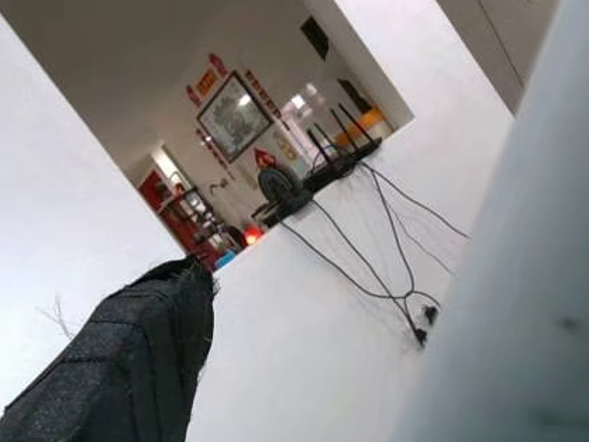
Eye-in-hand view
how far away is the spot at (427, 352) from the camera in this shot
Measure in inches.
~2.7 inches
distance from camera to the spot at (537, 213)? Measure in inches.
~2.0 inches
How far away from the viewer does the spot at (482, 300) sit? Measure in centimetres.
~5.9 centimetres
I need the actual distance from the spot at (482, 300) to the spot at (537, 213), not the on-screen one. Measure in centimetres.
~1.2 centimetres
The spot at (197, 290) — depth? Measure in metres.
~0.101 metres
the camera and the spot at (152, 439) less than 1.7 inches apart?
Nope
